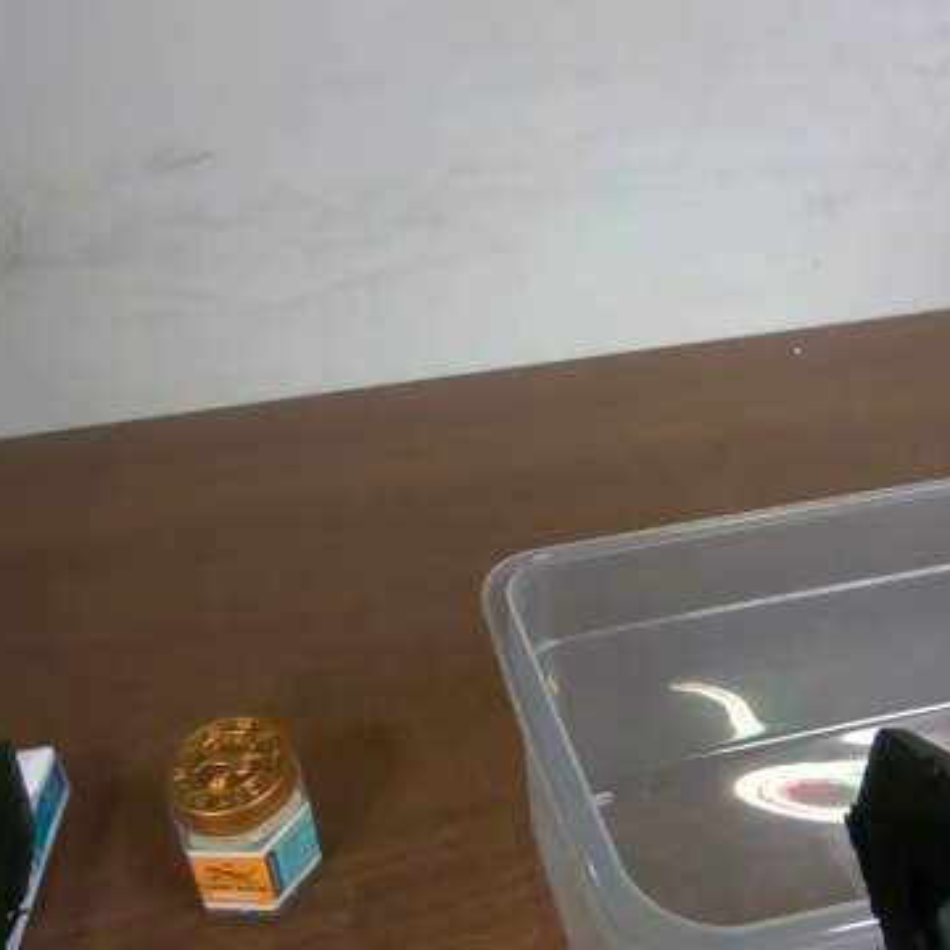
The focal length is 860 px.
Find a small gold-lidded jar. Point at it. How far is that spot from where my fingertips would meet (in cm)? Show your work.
Where the fingertips would meet: at (443, 780), depth ≈ 9.5 cm
Small gold-lidded jar: at (241, 808), depth ≈ 24.5 cm
Forward = object depth - fingertip depth = 24.5 - 9.5 = 15.0 cm
Right of the fingertips ≈ -5.9 cm
Down from the fingertips ≈ 6.1 cm
Total distance = sqrt(forward^2 + right^2 + down^2) = sqrt(15.0^2 + (-5.9)^2 + 6.1^2) = 17.2 cm
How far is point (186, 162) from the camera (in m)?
0.54
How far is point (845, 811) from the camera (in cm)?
28.6
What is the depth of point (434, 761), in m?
0.32
